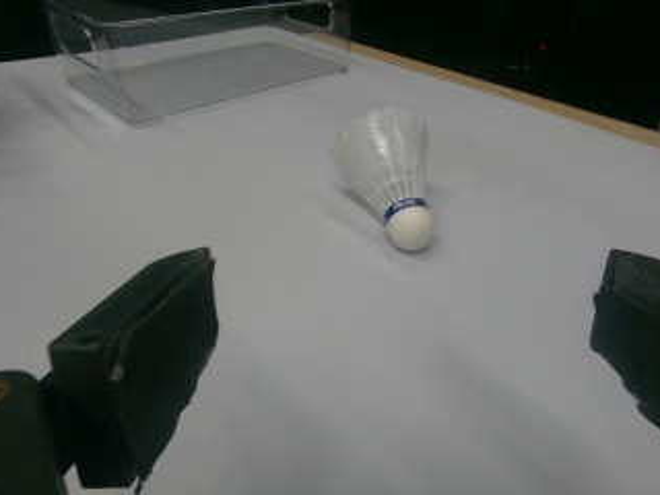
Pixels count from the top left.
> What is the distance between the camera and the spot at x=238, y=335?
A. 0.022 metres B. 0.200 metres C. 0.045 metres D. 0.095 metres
B.
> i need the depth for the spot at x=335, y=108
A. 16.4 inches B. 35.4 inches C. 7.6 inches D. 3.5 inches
A.
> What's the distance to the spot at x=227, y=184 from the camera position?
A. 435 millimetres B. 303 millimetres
B.
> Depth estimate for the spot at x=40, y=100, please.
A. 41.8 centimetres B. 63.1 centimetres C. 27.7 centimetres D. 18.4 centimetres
A.
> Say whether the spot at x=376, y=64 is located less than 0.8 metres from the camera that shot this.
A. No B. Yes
B.
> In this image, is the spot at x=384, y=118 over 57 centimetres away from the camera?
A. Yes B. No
B.
